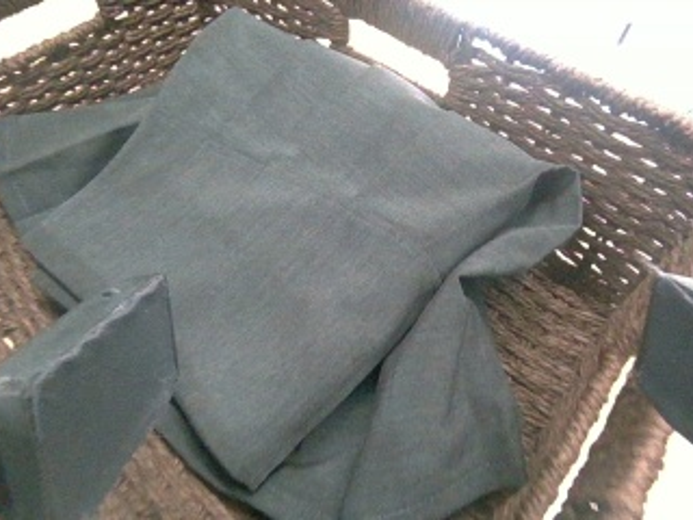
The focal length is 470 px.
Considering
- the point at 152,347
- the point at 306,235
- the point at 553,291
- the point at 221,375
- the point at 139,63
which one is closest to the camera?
the point at 152,347

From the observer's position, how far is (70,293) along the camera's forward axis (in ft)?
0.801

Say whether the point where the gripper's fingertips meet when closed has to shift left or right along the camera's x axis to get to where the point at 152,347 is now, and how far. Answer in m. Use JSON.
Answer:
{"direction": "left", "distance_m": 0.046}

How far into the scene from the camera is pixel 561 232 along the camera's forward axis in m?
0.220

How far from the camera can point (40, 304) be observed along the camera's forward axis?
10.56 inches

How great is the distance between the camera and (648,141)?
0.703 feet

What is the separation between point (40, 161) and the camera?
290 mm

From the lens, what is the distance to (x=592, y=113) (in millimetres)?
225

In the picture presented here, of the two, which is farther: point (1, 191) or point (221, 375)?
point (1, 191)

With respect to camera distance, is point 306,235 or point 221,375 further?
point 306,235

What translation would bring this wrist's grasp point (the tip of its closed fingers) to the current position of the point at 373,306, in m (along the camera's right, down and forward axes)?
(0.000, 0.015, 0.100)

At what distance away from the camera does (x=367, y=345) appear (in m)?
0.206

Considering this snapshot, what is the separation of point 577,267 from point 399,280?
125mm

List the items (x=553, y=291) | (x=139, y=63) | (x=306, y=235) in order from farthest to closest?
(x=139, y=63) > (x=553, y=291) > (x=306, y=235)

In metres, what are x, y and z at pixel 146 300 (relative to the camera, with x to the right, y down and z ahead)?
(-0.033, 0.007, 0.079)

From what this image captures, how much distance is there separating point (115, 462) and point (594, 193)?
25.1cm

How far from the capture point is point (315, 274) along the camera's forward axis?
231 millimetres

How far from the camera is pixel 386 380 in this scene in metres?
0.196

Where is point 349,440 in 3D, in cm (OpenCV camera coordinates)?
(0.2, 8.1, 21.1)

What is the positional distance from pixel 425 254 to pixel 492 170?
0.058 m

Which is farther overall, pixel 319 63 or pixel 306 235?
pixel 319 63

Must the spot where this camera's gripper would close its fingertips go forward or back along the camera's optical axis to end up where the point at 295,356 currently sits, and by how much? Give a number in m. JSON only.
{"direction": "forward", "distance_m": 0.095}

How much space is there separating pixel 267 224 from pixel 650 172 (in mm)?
192

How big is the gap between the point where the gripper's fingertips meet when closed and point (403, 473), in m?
0.104

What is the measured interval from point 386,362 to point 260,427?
60 millimetres

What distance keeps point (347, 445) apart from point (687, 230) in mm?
187

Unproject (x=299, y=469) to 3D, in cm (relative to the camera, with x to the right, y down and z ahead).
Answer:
(-2.0, 9.1, 20.6)
